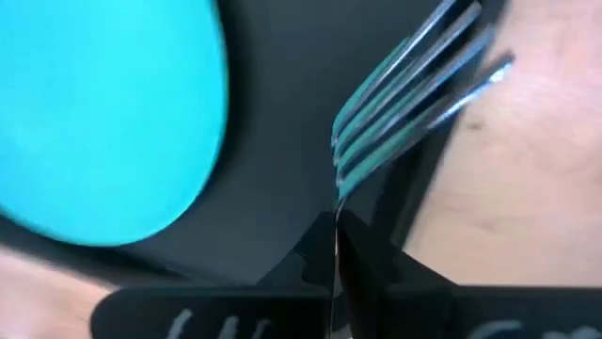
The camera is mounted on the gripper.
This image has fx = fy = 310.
Q: What distance separates the spot at pixel (253, 258) from the camera?
A: 239 mm
Q: How far does the camera sit from the spot at pixel (175, 58)?
A: 184 mm
Q: Please determine how far apart the spot at pixel (304, 62) and the spot at pixel (175, 58) are.
A: 78 mm
Q: Depth reading at the spot at pixel (394, 257)?
A: 70 mm
Q: Tell which is farther away: the spot at pixel (215, 83) or the spot at pixel (90, 127).
A: the spot at pixel (90, 127)
Q: Could you tell me how far apart the spot at pixel (90, 127) and the spot at pixel (253, 258) really are?
A: 151 mm
Q: The spot at pixel (304, 62): less than 400 mm from camera? (yes/no)
A: yes
Q: I'm checking: the spot at pixel (326, 167) further than 100 mm from the camera? (yes/no)
A: yes
